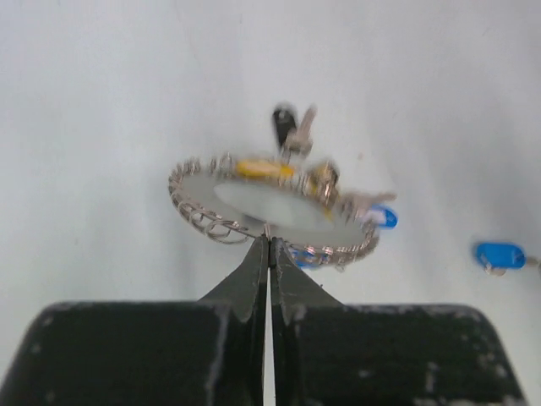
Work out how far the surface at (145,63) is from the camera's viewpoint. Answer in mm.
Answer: 316
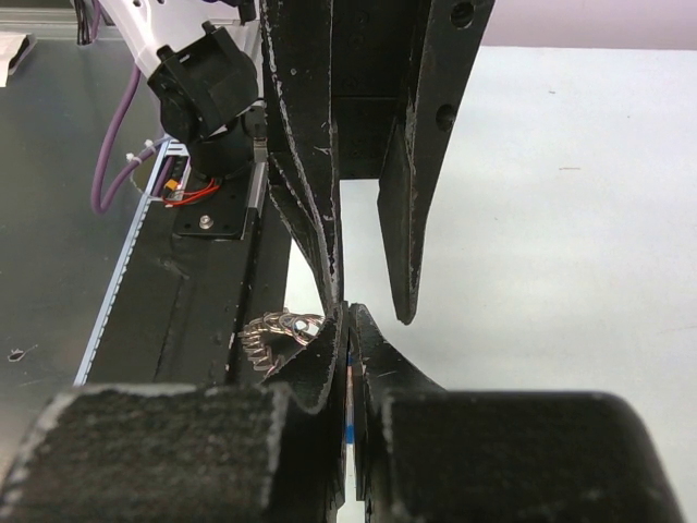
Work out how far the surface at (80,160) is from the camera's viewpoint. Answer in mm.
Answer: 497
